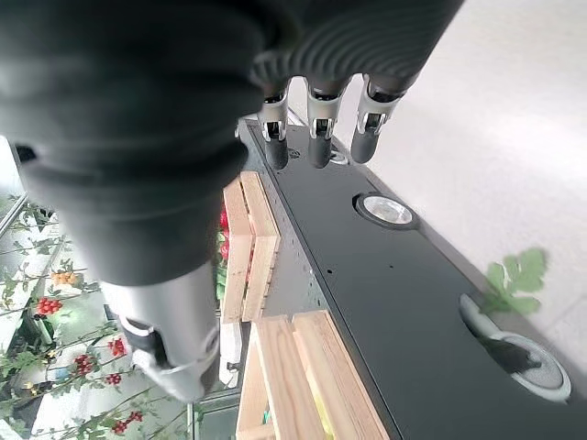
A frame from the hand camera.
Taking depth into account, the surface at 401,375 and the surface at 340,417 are 12.1 centimeters apart.
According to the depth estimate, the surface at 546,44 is 56.0 centimeters from the camera.
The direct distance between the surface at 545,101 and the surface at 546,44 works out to 11.1 centimeters.
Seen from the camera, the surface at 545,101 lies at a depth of 56.4 centimeters.
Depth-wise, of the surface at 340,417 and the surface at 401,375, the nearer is the surface at 340,417.
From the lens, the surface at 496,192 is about 65.3 centimeters away.
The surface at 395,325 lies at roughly 49.4 centimeters from the camera.
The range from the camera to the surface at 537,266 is 57.2 centimeters.
